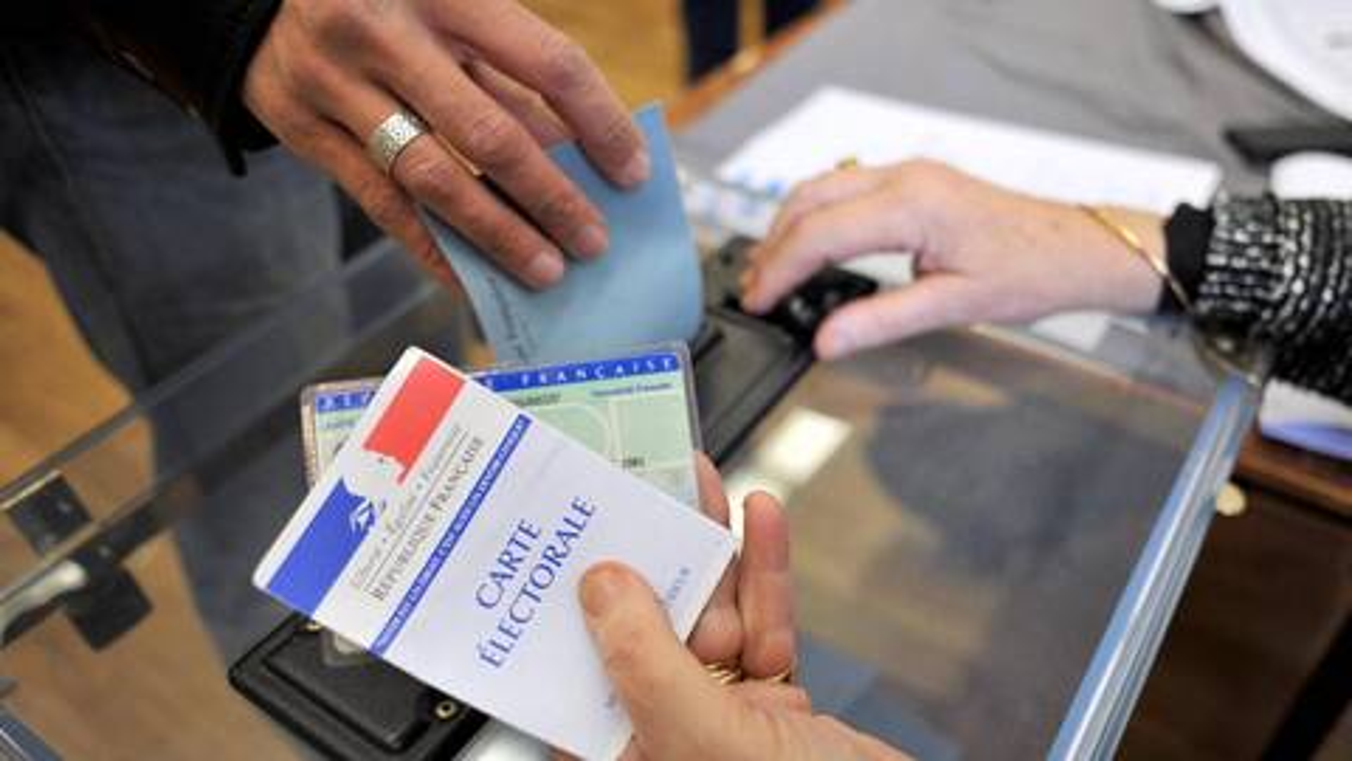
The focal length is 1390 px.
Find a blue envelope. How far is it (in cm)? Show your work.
Location: (601, 286)
Opposite edges: (485, 333), (685, 221)
Size in pixels = √((685 - 485)² + (333 - 221)²) = 229 px
True size ≈ 7.8 cm
Distance from the camera = focal length · true size / size in pixels = 1390 · 7.8 / 229 = 47.3 cm
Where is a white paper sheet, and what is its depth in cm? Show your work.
Location: (961, 150)
Opposite edges: (759, 133), (1215, 178)
Size in pixels = √((1215 - 759)² + (178 - 133)²) = 458 px
True size ≈ 23.9 cm
Distance from the camera = focal length · true size / size in pixels = 1390 · 23.9 / 458 = 72.5 cm
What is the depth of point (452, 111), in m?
0.424
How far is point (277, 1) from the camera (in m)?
0.433
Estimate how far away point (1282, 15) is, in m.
0.795
